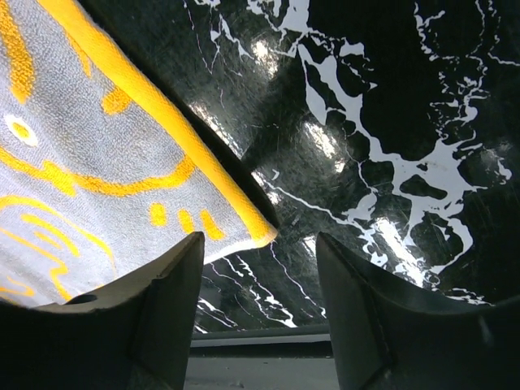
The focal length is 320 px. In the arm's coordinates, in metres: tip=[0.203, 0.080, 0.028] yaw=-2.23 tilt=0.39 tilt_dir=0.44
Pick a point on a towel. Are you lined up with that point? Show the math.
Towel: at (109, 178)
Going straight down, the gripper lands at: (273, 211)
Offset right in the image ≈ -0.098 m
Offset up in the image ≈ 0.004 m
Image right, in the arm's axes = (cos(yaw), sin(yaw)) = (cos(-2.23), sin(-2.23)) = (-0.612, -0.790)
Image up, in the arm's axes = (-sin(yaw), cos(yaw)) = (0.790, -0.612)
Move = offset right × image right + offset up × image up = -0.098 × (-0.612, -0.790) + 0.004 × (0.790, -0.612) = (0.063, 0.075) m
Target = tip + move = (0.203, 0.080) + (0.063, 0.075) = (0.266, 0.155) m
Distance to move = √(0.063² + 0.075²) = 0.098 m
Lined up (within 0.02 m)? 0.098 ≥ 0.02, so no
